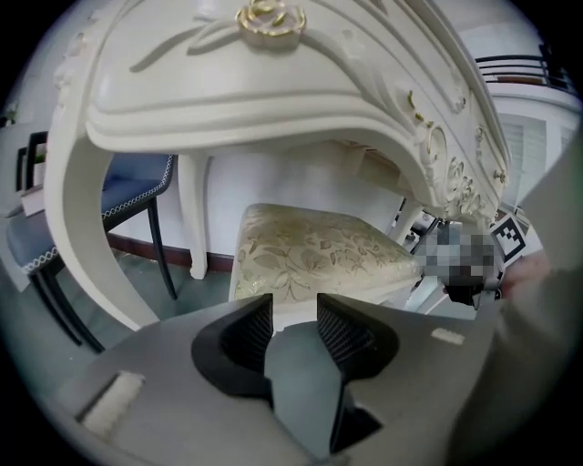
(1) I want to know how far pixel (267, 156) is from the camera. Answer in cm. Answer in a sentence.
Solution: In this image, the depth of pixel (267, 156) is roughly 42.1 cm.
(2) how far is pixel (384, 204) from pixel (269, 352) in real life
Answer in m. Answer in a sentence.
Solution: From pixel (269, 352) to pixel (384, 204) it is 0.783 m.
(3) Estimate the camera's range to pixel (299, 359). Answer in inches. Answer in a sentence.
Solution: The depth of pixel (299, 359) is 14.5 in.
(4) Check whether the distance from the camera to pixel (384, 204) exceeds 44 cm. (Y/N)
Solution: Y
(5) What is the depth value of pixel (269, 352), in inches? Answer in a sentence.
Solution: Relative to the camera, pixel (269, 352) sits at a depth of 14.1 in.
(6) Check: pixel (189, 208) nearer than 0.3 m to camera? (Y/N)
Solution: N
